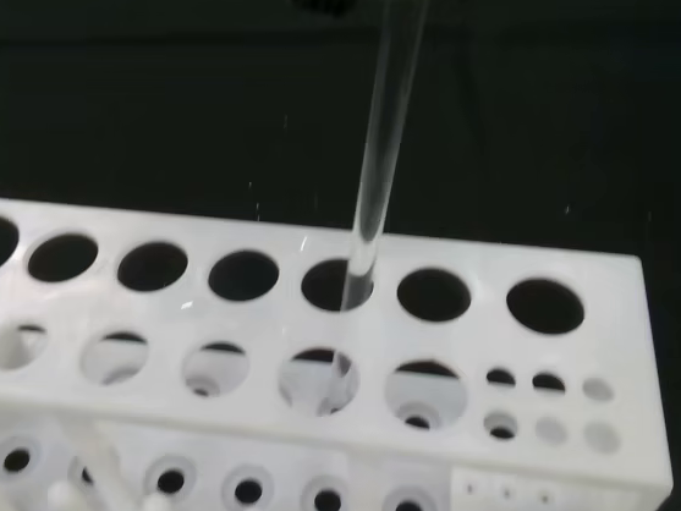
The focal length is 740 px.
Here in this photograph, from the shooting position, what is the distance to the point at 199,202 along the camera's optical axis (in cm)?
36.3

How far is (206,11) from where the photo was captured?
46.6 cm

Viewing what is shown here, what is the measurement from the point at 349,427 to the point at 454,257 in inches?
2.52

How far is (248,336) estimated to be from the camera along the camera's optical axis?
0.209 m

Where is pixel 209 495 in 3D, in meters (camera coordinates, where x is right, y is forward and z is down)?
(-0.046, 0.266, 0.085)

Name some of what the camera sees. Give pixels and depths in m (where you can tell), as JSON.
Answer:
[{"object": "white test tube rack", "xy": [297, 377], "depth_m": 0.298}, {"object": "glass rod", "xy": [377, 169]}]

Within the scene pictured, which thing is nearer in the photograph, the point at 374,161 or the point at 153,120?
the point at 374,161

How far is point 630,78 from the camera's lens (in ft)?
1.367

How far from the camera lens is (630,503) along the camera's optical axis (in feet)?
0.636

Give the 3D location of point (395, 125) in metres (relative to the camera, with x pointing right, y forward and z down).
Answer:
(0.013, 0.171, -0.030)

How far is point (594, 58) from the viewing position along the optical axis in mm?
429

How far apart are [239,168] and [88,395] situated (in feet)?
0.653

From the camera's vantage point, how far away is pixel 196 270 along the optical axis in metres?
0.224

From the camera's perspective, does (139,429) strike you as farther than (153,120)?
No

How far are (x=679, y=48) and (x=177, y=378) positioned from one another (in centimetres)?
36.6

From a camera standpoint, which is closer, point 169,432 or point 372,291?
point 372,291

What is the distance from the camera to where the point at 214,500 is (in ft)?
0.869

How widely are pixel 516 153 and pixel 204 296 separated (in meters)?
0.218
